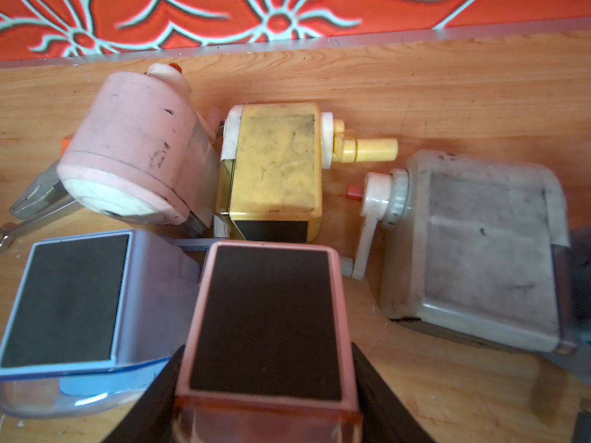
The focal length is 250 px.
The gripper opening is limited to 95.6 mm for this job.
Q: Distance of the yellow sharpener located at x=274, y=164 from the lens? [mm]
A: 140 millimeters.
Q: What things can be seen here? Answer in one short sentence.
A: There are pink, yellow, grey and blue sharpeners, a metal tool, a wood-grain surface, a red patterned surface and dark gripper fingers.
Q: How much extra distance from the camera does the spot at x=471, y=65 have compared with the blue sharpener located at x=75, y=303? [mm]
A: 134 millimeters.
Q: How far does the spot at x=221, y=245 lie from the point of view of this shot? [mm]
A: 92 millimeters.
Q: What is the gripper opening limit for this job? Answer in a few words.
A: 95.6 mm
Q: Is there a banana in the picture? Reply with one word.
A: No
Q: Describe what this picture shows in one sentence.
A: Several worn crank-style pencil sharpeners in different colours sit on a wood-grain surface, with a pink-framed one close to the camera between dark gripper fingers.
